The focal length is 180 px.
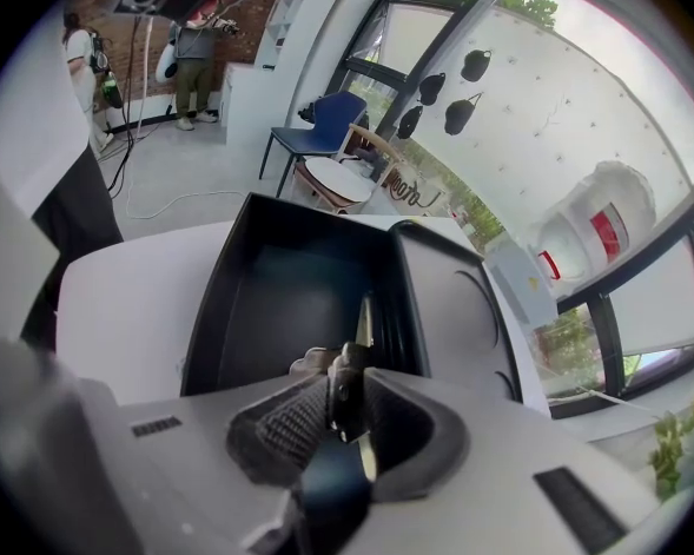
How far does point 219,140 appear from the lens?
1.297 m

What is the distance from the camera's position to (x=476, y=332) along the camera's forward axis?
0.134 meters

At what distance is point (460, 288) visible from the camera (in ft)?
0.506

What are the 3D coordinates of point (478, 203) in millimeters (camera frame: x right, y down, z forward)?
(860, -487, 950)

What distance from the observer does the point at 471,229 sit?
1.053 metres

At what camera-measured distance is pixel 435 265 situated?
15.1 cm

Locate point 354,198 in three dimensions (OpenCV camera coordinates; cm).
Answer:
(3.7, -41.5, 88.3)

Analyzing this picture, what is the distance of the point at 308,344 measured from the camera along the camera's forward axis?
0.136 metres

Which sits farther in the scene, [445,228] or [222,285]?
[445,228]

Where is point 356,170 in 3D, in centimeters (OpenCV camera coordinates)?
(6.9, -77.7, 116.7)

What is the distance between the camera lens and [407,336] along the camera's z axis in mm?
110

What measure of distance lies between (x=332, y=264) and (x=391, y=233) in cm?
6.7

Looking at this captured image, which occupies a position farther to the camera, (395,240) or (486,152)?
(486,152)

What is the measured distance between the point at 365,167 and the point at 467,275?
1252 millimetres

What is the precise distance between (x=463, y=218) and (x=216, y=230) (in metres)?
1.369

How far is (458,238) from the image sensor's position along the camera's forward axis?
397mm

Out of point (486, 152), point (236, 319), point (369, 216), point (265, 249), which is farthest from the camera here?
point (486, 152)

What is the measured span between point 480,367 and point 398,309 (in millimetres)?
88

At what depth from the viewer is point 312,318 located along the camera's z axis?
14.8 cm

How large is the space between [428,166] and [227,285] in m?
1.452

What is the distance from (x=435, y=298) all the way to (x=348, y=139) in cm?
118.0

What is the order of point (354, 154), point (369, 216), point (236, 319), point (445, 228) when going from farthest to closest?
point (354, 154)
point (445, 228)
point (369, 216)
point (236, 319)

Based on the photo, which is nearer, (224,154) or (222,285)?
(222,285)
